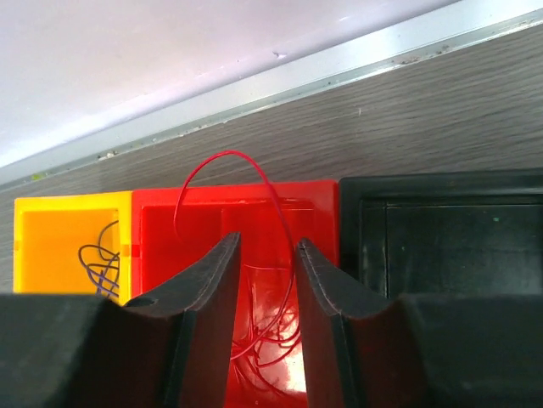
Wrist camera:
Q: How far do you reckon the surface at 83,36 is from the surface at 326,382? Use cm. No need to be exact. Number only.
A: 23
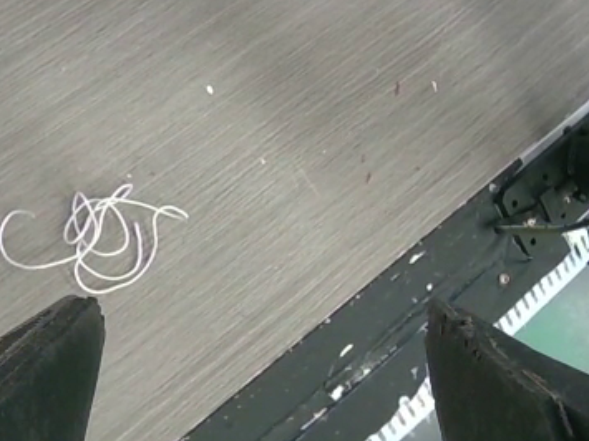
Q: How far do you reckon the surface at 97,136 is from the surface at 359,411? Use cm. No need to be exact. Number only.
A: 29
